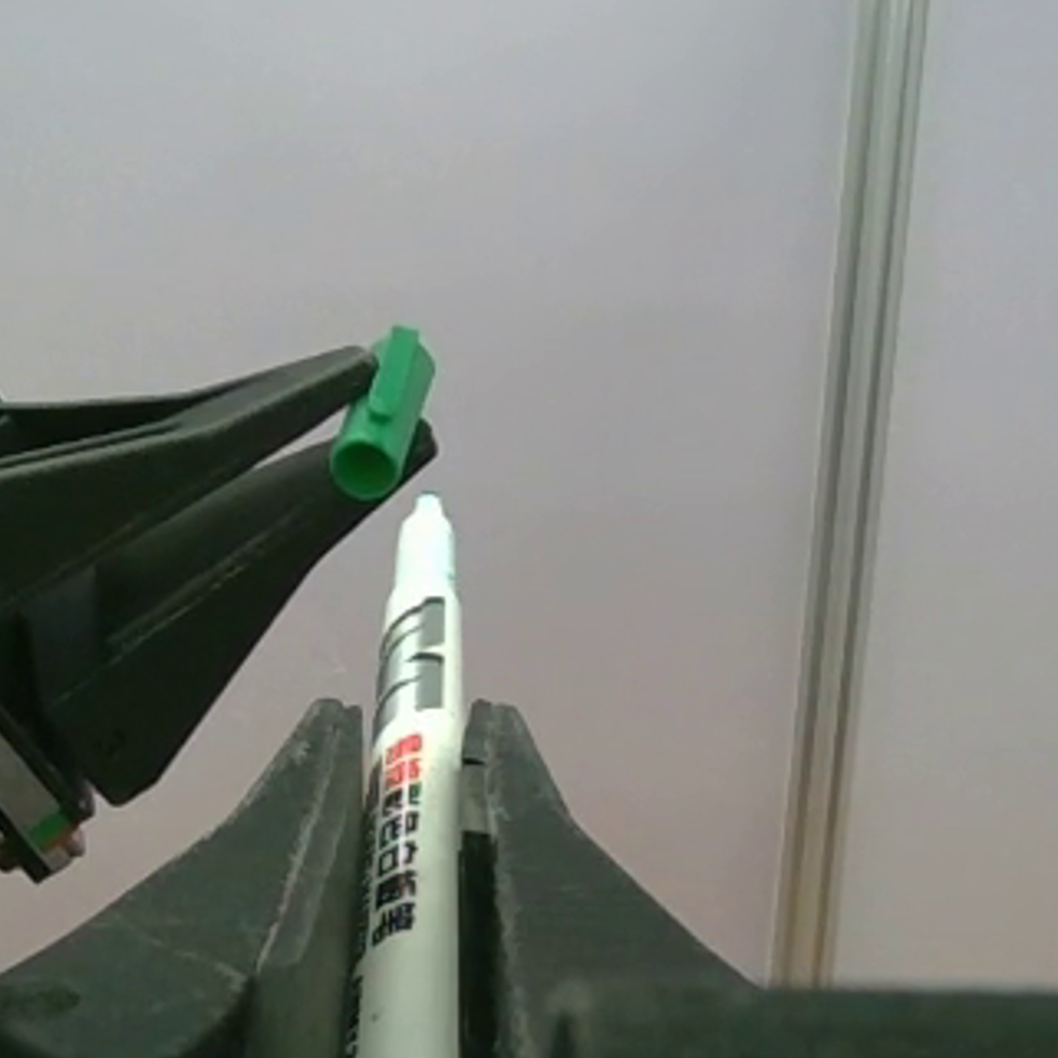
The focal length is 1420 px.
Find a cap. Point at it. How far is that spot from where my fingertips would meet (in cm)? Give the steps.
Where the fingertips would meet: pixel (421, 742), depth: about 14.9 cm
Cap: pixel (380, 416), depth: about 21.8 cm
Ahead = object depth - fingertip depth = 21.8 - 14.9 = 6.9 cm
Right of the fingertips: about -0.9 cm
Down from the fingertips: about -4.1 cm
Straight-line distance = sqrt(ahead^2 + right^2 + down^2) = sqrt(6.9^2 + (-0.9)^2 + (-4.1)^2) = 8.1 cm
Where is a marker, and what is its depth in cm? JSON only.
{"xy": [407, 898], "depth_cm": 11.2}
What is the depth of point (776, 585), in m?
0.919
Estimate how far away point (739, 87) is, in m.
0.837
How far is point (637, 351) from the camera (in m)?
0.839
